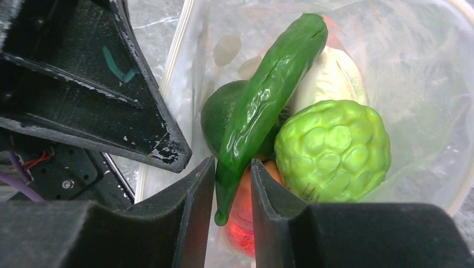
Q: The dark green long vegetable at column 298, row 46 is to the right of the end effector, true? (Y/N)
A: Y.
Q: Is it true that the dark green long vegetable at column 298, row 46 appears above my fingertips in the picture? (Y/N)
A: Y.
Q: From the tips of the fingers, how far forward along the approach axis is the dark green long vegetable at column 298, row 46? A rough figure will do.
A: 41 mm.
